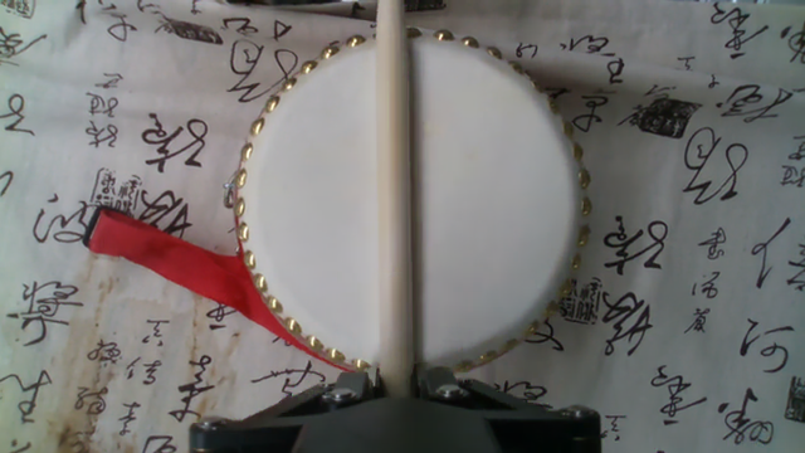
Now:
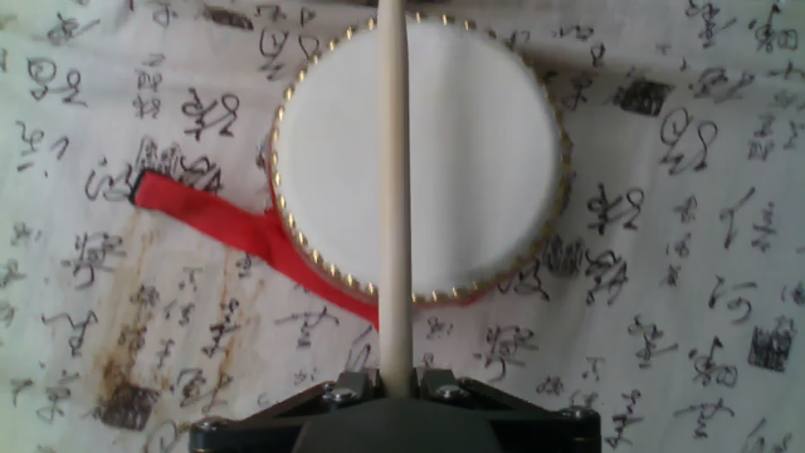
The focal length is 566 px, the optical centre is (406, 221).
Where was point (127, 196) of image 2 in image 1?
[81, 238]
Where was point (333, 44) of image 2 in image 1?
[310, 70]
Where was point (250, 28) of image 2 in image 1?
[219, 42]
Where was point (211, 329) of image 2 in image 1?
[181, 389]
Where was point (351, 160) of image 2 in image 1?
[332, 209]
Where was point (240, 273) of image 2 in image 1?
[212, 325]
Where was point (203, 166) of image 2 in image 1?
[167, 202]
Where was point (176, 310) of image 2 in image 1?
[140, 368]
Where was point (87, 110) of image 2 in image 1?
[34, 138]
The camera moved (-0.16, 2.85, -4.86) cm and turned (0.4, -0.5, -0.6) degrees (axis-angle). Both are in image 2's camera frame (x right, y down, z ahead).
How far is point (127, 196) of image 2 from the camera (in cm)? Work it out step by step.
Same point in image 1: (81, 238)
Lens distortion: small
With the camera's turn undone = (81, 238) rotated by (-0.4, 0.5, 0.6) degrees = (87, 238)
Parallax in y = 238 − 196 = 42 px
Pixels from centre = 238 − 221 = 17 px
Depth = (focal length × move down − pixels from centre × move ahead) ÷ parallax = (566 × 2.85 − 17 × (-4.86)) ÷ 42 = (1613.1 − (-82.62)) ÷ 42 = 1695.72 ÷ 42 = 40.4 cm
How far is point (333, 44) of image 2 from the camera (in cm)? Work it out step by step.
Same point in image 1: (310, 70)
Lens distortion: small
With the camera's turn undone = (310, 70) rotated by (-0.4, 0.5, 0.6) degrees = (317, 73)
Parallax in y = 73 − 44 = 29 px
Pixels from centre = 73 − 221 = -148 px
Depth = (focal length × move down − pixels from centre × move ahead) ÷ parallax = (566 × 2.85 − (-148) × (-4.86)) ÷ 29 = (1613.1 − 719.28) ÷ 29 = 893.82 ÷ 29 = 30.8 cm
